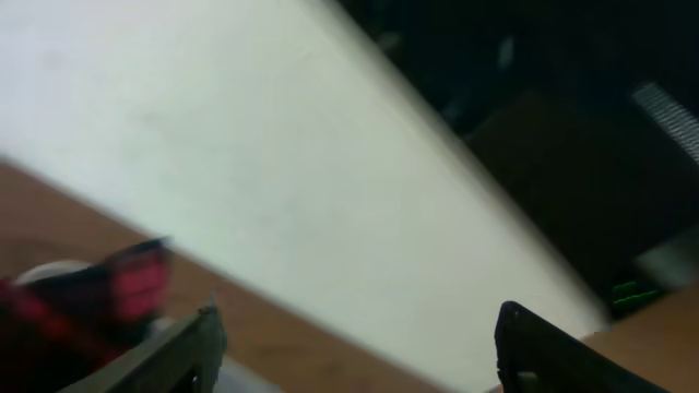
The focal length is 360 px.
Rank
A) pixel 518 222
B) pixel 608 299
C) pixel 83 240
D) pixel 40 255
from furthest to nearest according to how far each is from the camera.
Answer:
pixel 608 299
pixel 518 222
pixel 83 240
pixel 40 255

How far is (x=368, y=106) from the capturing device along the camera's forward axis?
43.4 centimetres

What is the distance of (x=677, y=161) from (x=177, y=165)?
861 mm

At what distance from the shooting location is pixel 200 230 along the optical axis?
503 mm

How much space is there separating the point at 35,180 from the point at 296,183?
0.293m

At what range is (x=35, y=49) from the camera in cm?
35.7

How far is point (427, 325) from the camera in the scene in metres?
0.696

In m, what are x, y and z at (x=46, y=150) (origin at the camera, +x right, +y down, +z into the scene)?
(-0.360, -0.056, 0.412)

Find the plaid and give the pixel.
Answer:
(66,317)

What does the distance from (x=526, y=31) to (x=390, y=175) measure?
27.5cm

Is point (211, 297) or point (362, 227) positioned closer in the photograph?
point (211, 297)

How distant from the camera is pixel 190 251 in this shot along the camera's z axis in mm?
501

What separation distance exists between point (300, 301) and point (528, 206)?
45.0cm

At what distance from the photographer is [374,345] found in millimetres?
697

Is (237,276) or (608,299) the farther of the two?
(608,299)

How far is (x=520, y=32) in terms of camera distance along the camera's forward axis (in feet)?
1.603

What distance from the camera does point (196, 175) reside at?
45.7 cm

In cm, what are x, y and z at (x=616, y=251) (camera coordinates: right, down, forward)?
(57.5, 11.7, 76.4)
